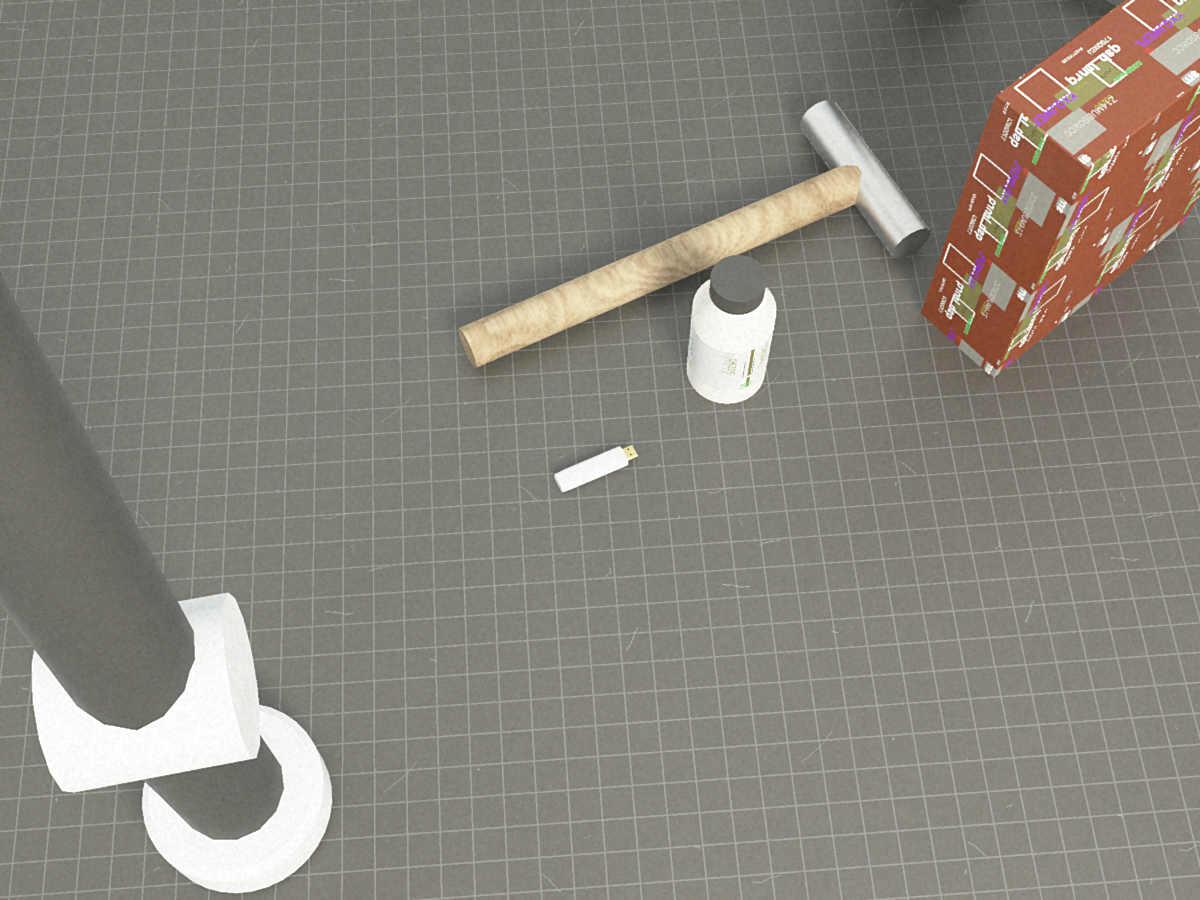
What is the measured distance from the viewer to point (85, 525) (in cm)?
48.0

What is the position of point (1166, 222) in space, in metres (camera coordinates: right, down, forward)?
(0.338, -0.136, 0.909)

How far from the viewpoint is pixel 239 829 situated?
0.724 meters

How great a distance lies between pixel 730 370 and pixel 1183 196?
0.290 m

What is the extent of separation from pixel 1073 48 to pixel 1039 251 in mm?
102

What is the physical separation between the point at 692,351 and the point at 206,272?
303 millimetres

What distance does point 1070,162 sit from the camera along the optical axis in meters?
0.724

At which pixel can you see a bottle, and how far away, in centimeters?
(731, 331), 82.2 centimeters

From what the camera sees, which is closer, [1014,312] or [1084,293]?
[1014,312]

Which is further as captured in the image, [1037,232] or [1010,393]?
[1010,393]

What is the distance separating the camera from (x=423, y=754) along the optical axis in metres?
0.790

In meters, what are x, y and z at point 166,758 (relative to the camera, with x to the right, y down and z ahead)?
(-0.169, 0.120, 0.593)

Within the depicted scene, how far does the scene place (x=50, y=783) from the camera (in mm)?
783

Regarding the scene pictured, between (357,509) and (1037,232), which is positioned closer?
(1037,232)

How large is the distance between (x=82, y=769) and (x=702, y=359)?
0.409 metres

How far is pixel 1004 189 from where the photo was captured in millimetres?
776

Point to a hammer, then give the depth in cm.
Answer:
(718,241), 90.8 cm

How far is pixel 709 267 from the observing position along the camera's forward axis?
92.8 centimetres

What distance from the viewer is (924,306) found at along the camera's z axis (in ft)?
2.966
